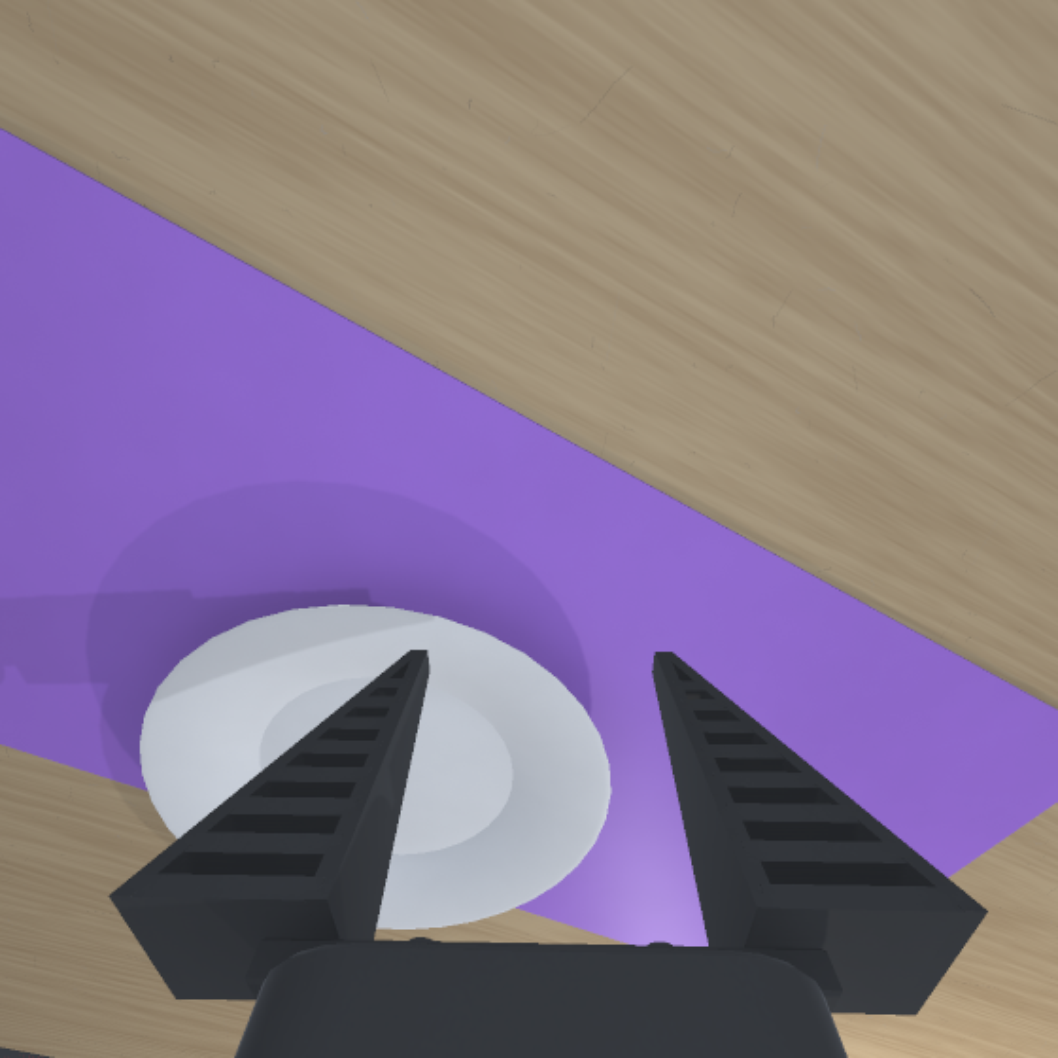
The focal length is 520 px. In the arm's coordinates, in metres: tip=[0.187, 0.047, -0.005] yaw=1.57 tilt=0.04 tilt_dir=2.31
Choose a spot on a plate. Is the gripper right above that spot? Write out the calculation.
Plate: at (471, 767)
Where the gripper would land: (536, 562)
Gap right in the picture: about -0.031 m
Gap up in the picture: about -0.107 m
Picture right, in the arm's axes = (cos(yaw), sin(yaw)) = (cos(1.57), sin(1.57)) = (0.001, 1.000)
Picture up, in the arm's axes = (-sin(yaw), cos(yaw)) = (-1.000, 0.001)
Move = gap right * picture right + gap up * picture up = -0.031 * (0.001, 1.000) + (-0.107) * (-1.000, 0.001) = (0.107, -0.031) m
Goal = tip + move = (0.187, 0.047) + (0.107, -0.031) = (0.294, 0.016) m
Distance to move = sqrt(0.107^2 + (-0.031)^2) = 0.111 m
Lined up (within 0.02 m)? 0.111 >= 0.02, so no
